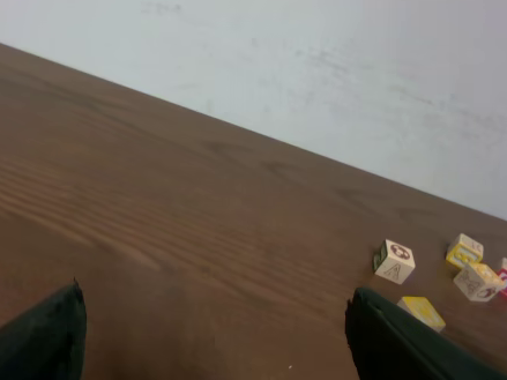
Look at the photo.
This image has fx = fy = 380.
I need the distance from the fingertips to the lettered block located at (393, 258). (Unit: metres) Roughly is fine. Reply in plain English.
Answer:
About 0.35 m straight-line.
